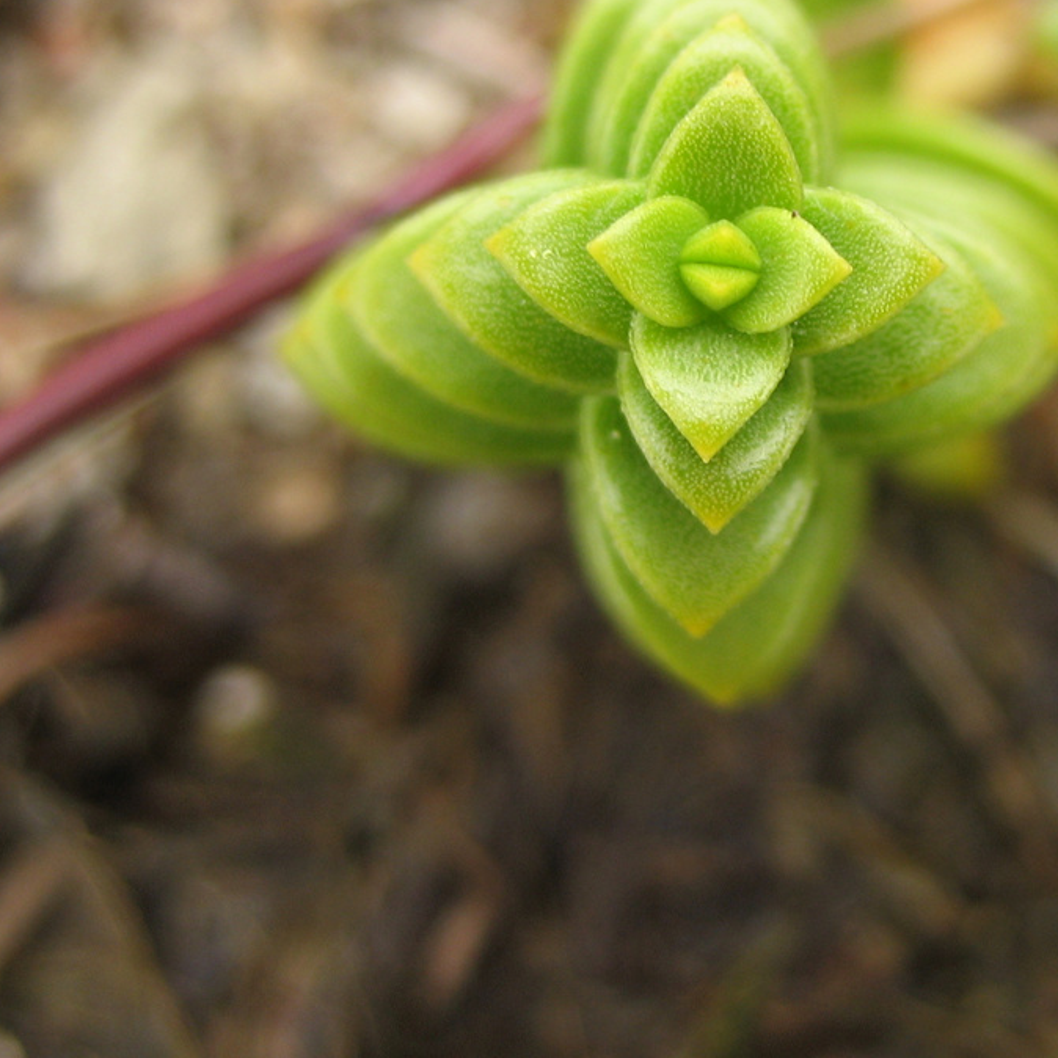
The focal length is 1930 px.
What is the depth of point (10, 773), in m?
0.077
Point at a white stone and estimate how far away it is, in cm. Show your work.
Position in the image: (131, 193)
Edge pixels: (93, 300), (179, 68)
Apparent size = sqrt((179 - 93)^2 + (300 - 68)^2) = 247 px
Real size ≈ 1.1 cm
Distance from the camera = focal length * real size / apparent size = 1930 * 1.1 / 247 = 8.6 cm
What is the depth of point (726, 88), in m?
0.053
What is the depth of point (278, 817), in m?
0.078
